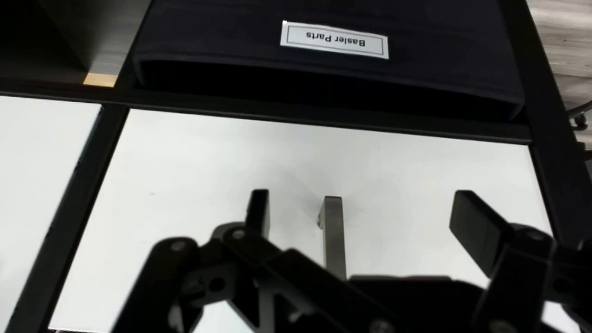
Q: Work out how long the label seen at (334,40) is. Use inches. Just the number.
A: 3.6
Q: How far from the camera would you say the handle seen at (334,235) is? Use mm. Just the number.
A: 207
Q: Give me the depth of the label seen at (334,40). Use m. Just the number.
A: 0.282
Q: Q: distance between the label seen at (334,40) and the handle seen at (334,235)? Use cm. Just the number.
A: 16.6
